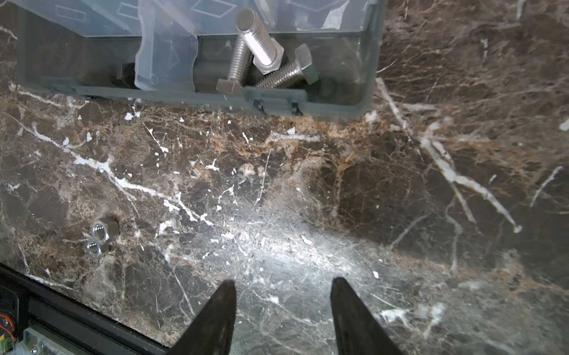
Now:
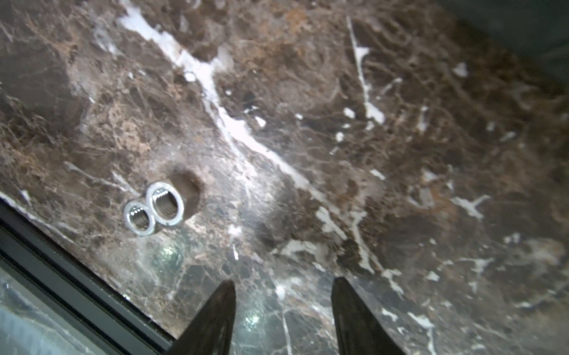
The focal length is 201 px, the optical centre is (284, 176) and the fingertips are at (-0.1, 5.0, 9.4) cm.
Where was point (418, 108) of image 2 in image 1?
[176, 139]
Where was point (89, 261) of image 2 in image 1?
[81, 297]
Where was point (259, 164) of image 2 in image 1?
[135, 193]
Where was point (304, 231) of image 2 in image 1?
[163, 216]
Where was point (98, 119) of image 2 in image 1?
[72, 209]
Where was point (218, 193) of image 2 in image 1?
[125, 218]
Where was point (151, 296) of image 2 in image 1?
[114, 303]
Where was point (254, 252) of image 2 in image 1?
[148, 241]
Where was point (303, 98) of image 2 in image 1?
[140, 157]
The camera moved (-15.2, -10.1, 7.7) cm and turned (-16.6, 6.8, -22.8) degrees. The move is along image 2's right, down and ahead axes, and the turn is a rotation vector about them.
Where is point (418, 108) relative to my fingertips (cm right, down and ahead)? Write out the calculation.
Same point in image 1: (176, 139)
Lens distortion: small
With the camera's turn undone = (176, 139) rotated by (16.6, -6.8, 22.8) degrees = (166, 13)
Shift in x = 166 - 418 = -252 px
Pixels from centre = 166 - 284 = -118 px
Depth = (focal length · move right - pixels from centre · move ahead) / shift = (201 · (-15.2) - (-118) · 7.7) / (-252) = (-3055.2 - (-908.6)) / (-252) = -2146.6 / (-252) = 8.5 cm
Right of the camera ≈ 5.7 cm
Down from the camera ≈ -2.7 cm
From the fingertips = (right, down, depth) - fingertips = (5.7, -2.7, 8.5) - (-0.1, 5.0, 9.4) = (5.8, -7.7, -0.9) cm
Between the fingers? no
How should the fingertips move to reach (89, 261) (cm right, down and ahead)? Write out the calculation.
Same point in image 1: (81, 297)
Lens distortion: small
With the camera's turn undone = (81, 297) rotated by (16.6, -6.8, 22.8) degrees = (21, 146)
Shift in y = 146 - 261 = -115 px
Pixels from centre = 146 - 176 = -30 px
Depth = (focal length · move down - pixels from centre · move ahead) / shift = (201 · (-10.1) - (-30) · 7.7) / (-115) = (-2030.1 - (-231)) / (-115) = -1799.1 / (-115) = 15.6 cm
Right of the camera ≈ -15.2 cm
Down from the camera ≈ 6.3 cm
From the fingertips = (right, down, depth) - fingertips = (-15.2, 6.3, 15.6) - (-0.1, 5.0, 9.4) = (-15.1, 1.3, 6.2) cm
Between the fingers? no
